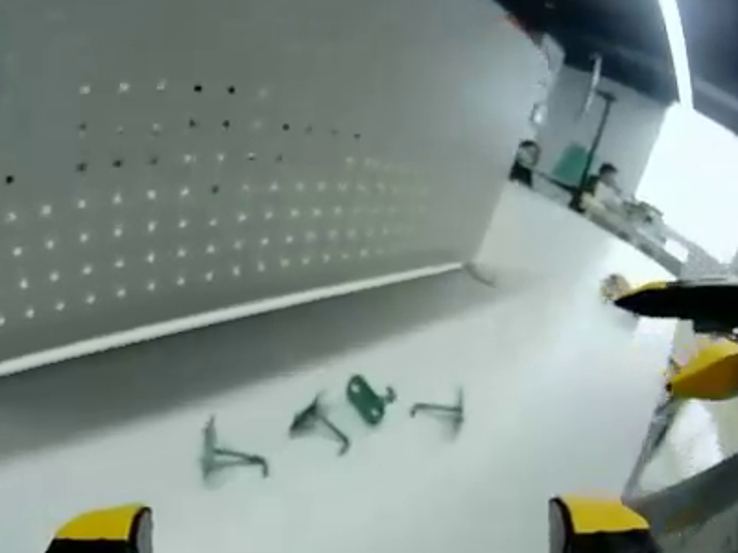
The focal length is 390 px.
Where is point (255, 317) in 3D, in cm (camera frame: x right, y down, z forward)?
(-10.8, 3.9, 36.2)

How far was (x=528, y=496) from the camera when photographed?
25.2cm

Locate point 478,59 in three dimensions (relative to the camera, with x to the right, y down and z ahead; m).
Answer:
(0.128, -0.254, 0.393)

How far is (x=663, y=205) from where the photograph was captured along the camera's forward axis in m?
3.782

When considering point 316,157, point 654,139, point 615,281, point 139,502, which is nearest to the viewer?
point 139,502

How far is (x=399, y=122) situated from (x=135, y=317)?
0.303m

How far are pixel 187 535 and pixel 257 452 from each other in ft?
0.254

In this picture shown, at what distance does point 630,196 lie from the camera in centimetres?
405.3

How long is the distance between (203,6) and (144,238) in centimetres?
17.3

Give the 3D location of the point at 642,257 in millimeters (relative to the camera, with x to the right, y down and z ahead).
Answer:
(1271, -130, 1499)

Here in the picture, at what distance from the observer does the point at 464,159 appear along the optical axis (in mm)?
474

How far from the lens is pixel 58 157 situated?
18.1 cm

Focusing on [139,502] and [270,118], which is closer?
[139,502]

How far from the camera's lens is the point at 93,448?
18.9 centimetres

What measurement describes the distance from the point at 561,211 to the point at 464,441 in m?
1.657

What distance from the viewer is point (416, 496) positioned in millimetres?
234

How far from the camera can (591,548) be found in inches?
2.56

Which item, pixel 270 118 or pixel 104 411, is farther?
pixel 270 118

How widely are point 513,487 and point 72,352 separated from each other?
14.51 inches

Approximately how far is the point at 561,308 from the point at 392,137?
1.371 feet

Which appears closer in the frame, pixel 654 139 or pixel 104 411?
pixel 104 411

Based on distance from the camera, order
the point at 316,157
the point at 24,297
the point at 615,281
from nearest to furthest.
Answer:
the point at 24,297 < the point at 316,157 < the point at 615,281

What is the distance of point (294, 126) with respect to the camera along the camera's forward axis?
297mm
